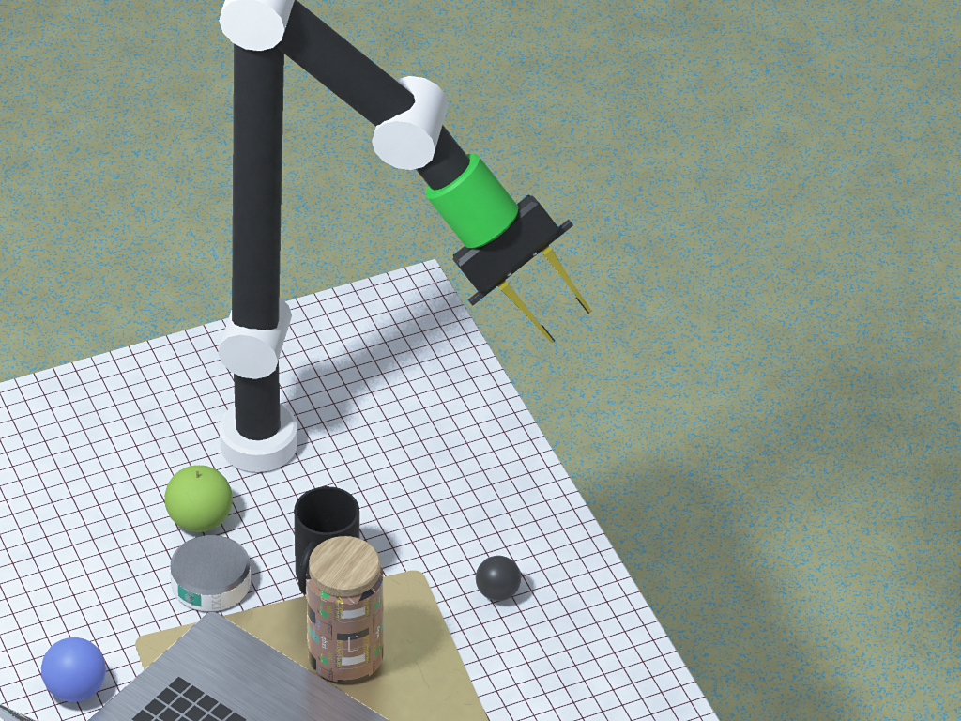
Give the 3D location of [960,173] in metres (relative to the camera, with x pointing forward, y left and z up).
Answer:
(5.699, -0.723, 0.282)

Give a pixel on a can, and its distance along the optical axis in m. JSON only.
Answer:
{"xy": [210, 573], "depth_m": 4.000}

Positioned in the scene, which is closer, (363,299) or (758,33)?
(363,299)

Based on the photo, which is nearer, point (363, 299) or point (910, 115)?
point (363, 299)

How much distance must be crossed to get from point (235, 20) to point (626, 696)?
82.1 cm

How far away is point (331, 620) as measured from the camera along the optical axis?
386.6 centimetres

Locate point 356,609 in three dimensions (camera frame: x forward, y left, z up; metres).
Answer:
(3.854, 0.127, -0.254)

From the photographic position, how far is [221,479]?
13.329 feet

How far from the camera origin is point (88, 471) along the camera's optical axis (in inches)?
163.30

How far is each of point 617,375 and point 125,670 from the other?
5.151 feet

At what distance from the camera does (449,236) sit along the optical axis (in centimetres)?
558.0

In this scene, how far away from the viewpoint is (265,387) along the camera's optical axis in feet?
13.392

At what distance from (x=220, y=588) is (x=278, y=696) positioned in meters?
0.146

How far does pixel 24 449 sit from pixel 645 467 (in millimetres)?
1311

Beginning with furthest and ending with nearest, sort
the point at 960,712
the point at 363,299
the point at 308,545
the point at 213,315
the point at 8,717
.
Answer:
the point at 213,315
the point at 960,712
the point at 363,299
the point at 308,545
the point at 8,717

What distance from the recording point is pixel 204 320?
17.863 feet

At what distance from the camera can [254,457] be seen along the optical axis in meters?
4.131

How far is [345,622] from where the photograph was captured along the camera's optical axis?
3.866 metres
